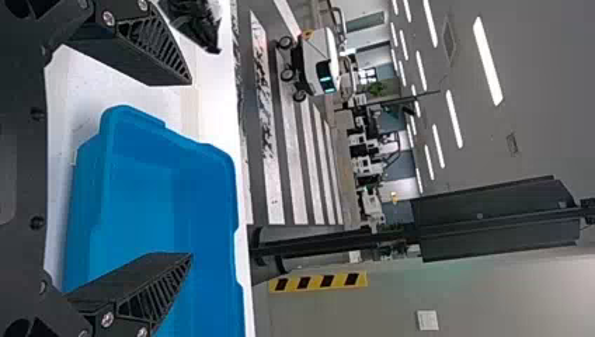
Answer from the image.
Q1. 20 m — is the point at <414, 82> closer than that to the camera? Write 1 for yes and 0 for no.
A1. 1

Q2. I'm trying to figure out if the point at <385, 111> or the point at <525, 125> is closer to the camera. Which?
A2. Looks like the point at <525, 125>.

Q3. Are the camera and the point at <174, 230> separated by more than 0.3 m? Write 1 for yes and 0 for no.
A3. 1

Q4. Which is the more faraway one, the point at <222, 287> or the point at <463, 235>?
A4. That's the point at <463, 235>.

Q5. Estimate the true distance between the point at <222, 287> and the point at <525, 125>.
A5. Roughly 4.22 m.

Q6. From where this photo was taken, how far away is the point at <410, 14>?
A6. It's about 6.91 m away.

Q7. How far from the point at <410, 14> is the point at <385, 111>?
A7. About 2.28 m.

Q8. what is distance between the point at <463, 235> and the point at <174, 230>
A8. Estimated: 1.49 m.

